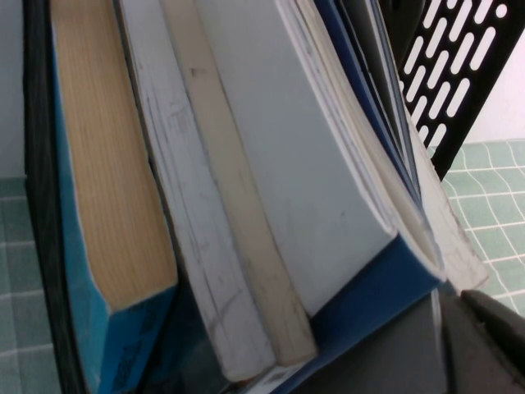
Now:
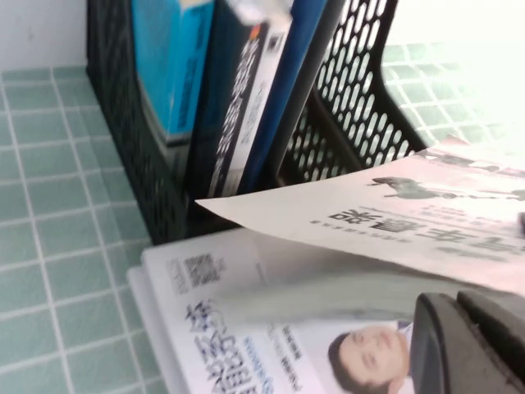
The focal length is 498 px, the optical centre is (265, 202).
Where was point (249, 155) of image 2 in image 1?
out of view
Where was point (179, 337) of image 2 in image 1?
out of view
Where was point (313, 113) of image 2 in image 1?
hidden
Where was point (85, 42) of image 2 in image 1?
[26, 156]
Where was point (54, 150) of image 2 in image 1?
out of view
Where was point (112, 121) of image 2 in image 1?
[45, 274]
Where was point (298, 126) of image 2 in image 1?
hidden
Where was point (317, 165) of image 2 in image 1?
hidden
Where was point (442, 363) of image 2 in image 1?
on the gripper
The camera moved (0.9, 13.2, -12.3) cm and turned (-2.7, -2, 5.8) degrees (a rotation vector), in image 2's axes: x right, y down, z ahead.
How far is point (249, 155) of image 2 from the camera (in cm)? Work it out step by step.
In image 1: out of view, so can't triangulate
Depth by eye ≈ 37.6 cm
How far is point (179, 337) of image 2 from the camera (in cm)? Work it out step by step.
In image 1: out of view, so can't triangulate
Depth by eye ≈ 32.4 cm
